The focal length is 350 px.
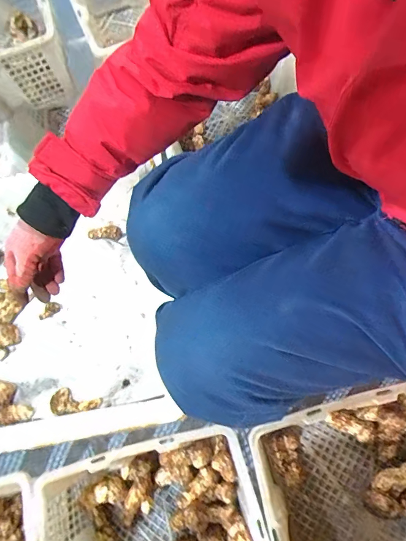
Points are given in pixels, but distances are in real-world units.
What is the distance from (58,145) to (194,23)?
0.689 feet

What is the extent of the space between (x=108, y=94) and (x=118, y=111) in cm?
2.3

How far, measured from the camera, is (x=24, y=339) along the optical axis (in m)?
0.73

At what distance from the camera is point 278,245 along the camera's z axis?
0.35 m

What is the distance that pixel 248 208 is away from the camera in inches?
13.60

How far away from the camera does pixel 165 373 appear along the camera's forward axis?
1.080ft

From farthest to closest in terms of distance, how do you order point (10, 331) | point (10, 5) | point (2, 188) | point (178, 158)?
point (10, 5) > point (10, 331) > point (2, 188) > point (178, 158)

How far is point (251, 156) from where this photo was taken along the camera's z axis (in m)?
0.35

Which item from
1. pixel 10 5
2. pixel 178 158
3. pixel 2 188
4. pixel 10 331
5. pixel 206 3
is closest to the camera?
pixel 206 3

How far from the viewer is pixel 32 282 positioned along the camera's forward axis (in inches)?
19.44

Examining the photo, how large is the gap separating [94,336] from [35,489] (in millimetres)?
273

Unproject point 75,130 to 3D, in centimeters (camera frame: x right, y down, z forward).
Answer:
(-15.6, -17.2, 42.9)

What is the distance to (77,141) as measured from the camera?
0.43 meters

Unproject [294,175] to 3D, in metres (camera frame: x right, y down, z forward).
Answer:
(0.091, -0.094, 0.346)

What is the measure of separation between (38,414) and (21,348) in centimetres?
14.4

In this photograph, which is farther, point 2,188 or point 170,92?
point 2,188

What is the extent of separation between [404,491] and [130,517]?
19.98 inches

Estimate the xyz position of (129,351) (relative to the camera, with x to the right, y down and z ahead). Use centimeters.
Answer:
(-14.8, 16.4, 70.3)

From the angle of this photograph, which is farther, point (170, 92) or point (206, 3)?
point (170, 92)

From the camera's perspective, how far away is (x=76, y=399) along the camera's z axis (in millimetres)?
671

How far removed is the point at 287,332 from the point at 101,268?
0.53 metres

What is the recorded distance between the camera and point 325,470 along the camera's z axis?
2.236 feet

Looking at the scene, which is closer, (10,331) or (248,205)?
(248,205)
